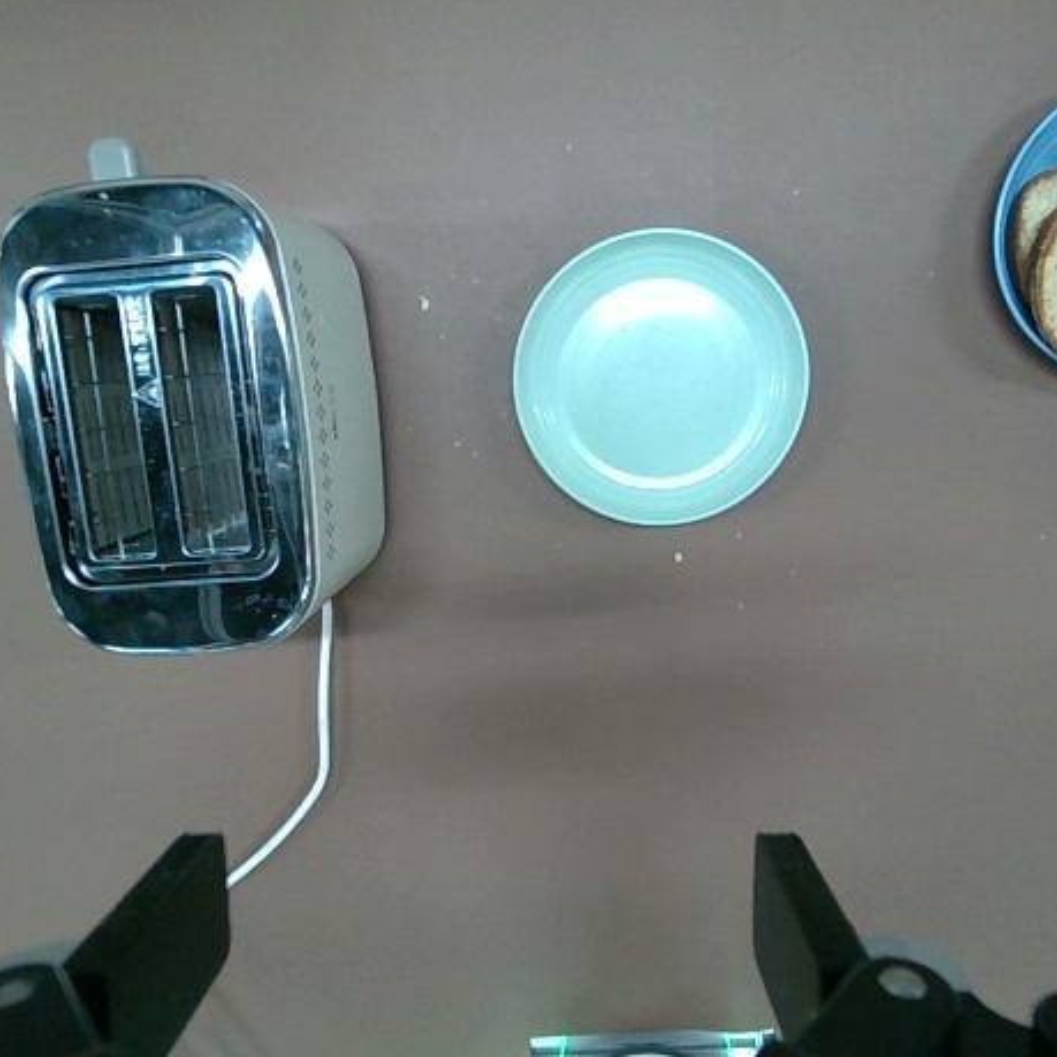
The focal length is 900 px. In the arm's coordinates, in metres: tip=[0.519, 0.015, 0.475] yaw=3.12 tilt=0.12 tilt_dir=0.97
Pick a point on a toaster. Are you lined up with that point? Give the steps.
Toaster: pixel (187, 337)
Spot straight below the gripper: (582, 474)
Error right in the picture ≈ -0.202 m
Error up in the picture ≈ 0.099 m
Picture right, in the arm's axes = (cos(yaw), sin(yaw)) = (cos(3.12), sin(3.12)) = (-1.000, 0.022)
Picture up, in the arm's axes = (-sin(yaw), cos(yaw)) = (-0.022, -1.000)
Move = error right * picture right + error up * picture up = -0.202 * (-1.000, 0.022) + 0.099 * (-0.022, -1.000) = (0.200, -0.103) m
Target = tip + move = (0.519, 0.015) + (0.200, -0.103) = (0.719, -0.088) m
Length of the move = sqrt(0.200^2 + (-0.103)^2) = 0.225 m
Lined up (within 0.02 m)? 0.225 >= 0.02, so no
